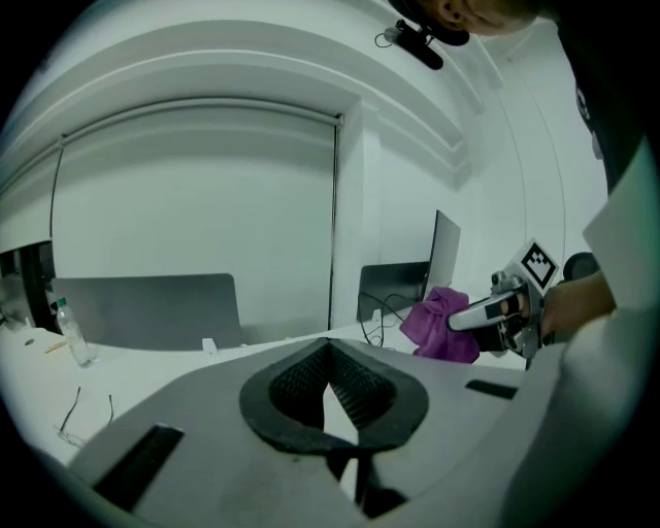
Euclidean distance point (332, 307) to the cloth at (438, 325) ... 68 cm
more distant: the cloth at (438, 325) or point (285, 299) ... Point (285, 299)
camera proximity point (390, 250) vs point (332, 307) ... Point (390, 250)
